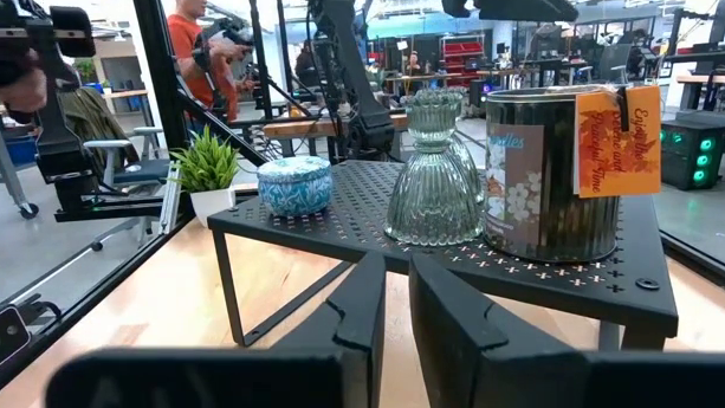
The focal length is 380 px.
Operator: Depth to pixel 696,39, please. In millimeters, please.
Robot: 3448
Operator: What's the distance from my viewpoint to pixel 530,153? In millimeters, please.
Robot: 198
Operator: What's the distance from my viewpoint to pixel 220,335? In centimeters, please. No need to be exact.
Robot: 39
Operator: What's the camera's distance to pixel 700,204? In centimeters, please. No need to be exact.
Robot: 269
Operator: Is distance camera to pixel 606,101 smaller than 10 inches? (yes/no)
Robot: yes
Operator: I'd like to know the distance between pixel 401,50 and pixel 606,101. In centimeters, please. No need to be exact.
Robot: 419
